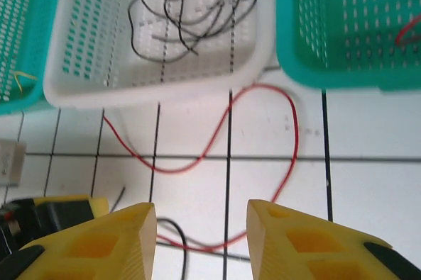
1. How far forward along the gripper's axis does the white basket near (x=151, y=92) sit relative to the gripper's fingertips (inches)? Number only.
6.4
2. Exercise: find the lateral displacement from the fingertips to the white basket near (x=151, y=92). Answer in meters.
left by 0.040
